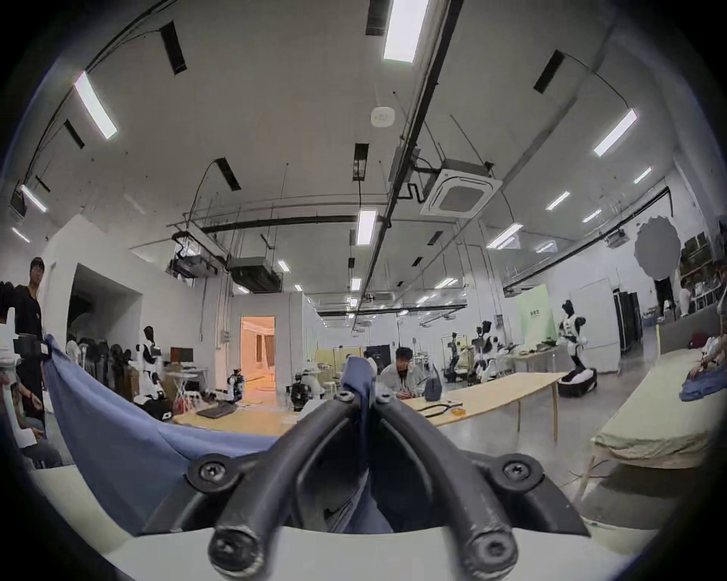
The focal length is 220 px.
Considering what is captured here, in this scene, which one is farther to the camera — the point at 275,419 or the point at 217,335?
the point at 217,335

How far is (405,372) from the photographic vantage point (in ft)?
8.224

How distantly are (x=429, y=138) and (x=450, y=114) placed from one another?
73.6cm

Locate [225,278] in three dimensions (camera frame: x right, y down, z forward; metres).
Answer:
(-4.211, -0.370, 5.711)

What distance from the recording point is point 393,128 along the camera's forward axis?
11.744 feet

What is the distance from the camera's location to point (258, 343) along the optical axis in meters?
6.231

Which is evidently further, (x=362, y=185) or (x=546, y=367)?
(x=362, y=185)

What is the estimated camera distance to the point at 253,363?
598.5 cm

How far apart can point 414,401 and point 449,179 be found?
8.978 ft

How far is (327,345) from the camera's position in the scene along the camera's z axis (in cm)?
849.0

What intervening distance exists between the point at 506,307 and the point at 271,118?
795.1 cm

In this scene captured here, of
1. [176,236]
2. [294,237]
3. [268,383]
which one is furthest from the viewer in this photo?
[294,237]

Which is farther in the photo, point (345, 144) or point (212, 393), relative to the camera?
point (345, 144)

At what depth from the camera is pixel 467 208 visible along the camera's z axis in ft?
10.288

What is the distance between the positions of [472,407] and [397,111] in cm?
472.5

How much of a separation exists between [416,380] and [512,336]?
5033 millimetres

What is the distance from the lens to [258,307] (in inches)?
240.56

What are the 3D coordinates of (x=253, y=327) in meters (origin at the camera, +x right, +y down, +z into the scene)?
(-3.533, 1.197, 6.315)

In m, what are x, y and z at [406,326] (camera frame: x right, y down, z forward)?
(1.747, 1.445, 8.555)

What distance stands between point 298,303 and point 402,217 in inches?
170.87

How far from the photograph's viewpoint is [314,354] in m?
7.417

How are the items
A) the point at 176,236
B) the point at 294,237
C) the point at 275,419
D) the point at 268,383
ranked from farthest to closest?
the point at 294,237 > the point at 268,383 > the point at 176,236 > the point at 275,419

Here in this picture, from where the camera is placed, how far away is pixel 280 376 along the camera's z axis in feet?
18.428
